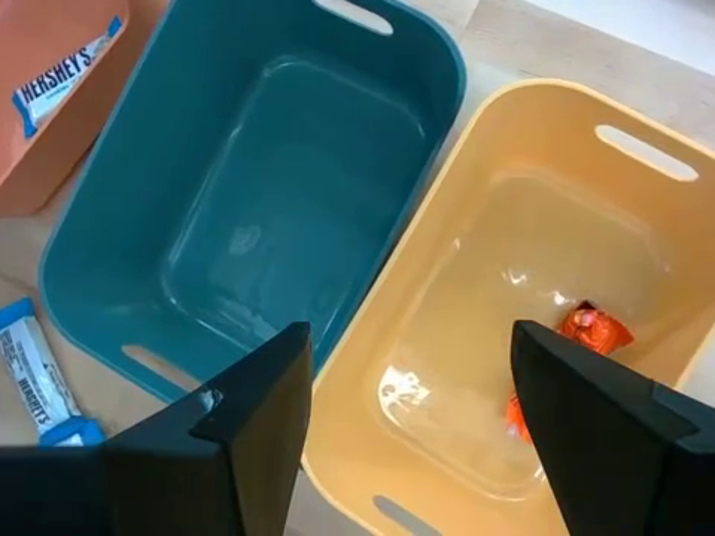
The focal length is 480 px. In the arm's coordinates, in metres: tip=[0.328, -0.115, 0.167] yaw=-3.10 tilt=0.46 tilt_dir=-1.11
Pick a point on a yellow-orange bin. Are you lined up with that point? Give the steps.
Yellow-orange bin: pixel (650, 237)
Where the gripper would land: (456, 318)
Offset right in the picture ≈ 0.102 m
Offset up in the picture ≈ 0.044 m
Picture right, in the arm's axes = (cos(yaw), sin(yaw)) = (cos(-3.10), sin(-3.10)) = (-0.999, -0.042)
Picture up, in the arm's axes = (-sin(yaw), cos(yaw)) = (0.042, -0.999)
Move = offset right × picture right + offset up × picture up = 0.102 × (-0.999, -0.042) + 0.044 × (0.042, -0.999) = (-0.100, -0.048) m
New position = tip + move = (0.328, -0.115) + (-0.100, -0.048) = (0.228, -0.163) m
Length of the move = √((-0.100)² + (-0.048)²) = 0.111 m
Lined up (within 0.02 m)? 0.111 ≥ 0.02, so no
